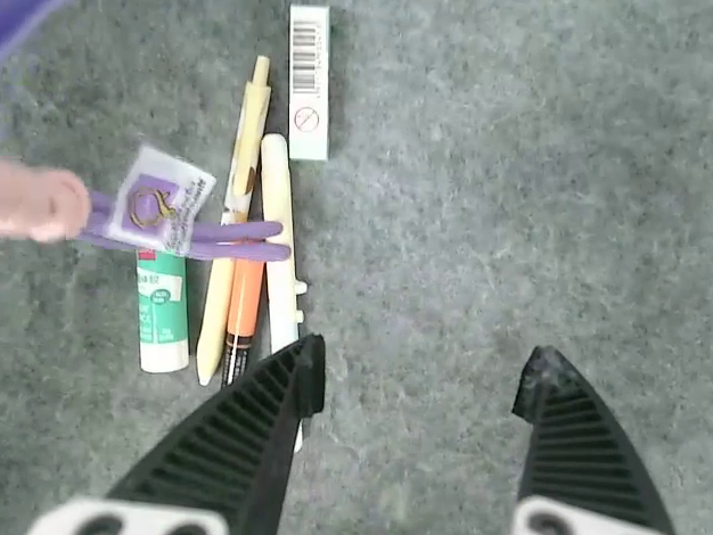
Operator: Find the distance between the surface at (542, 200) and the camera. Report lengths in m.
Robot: approx. 0.229 meters
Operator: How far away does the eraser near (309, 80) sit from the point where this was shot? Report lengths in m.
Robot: approx. 0.212 meters
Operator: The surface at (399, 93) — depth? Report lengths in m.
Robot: approx. 0.227 meters
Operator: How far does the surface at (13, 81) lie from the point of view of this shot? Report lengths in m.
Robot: approx. 0.230 meters
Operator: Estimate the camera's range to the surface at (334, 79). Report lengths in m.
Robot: approx. 0.227 meters
